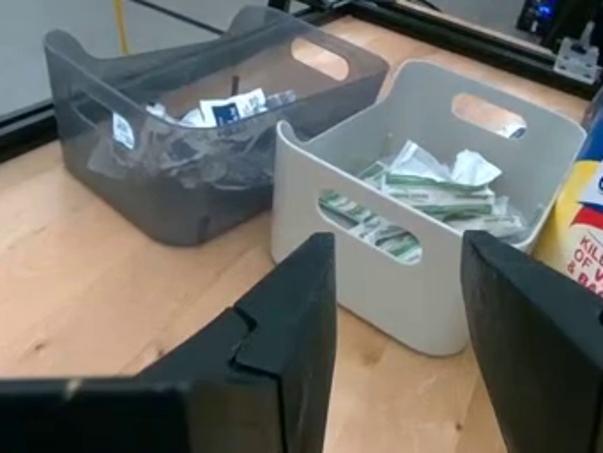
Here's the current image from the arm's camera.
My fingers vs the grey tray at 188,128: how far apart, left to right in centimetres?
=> left by 8.5
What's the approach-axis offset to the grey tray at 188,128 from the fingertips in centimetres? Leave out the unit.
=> 16.7
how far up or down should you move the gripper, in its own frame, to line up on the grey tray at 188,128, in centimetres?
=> down by 2.9
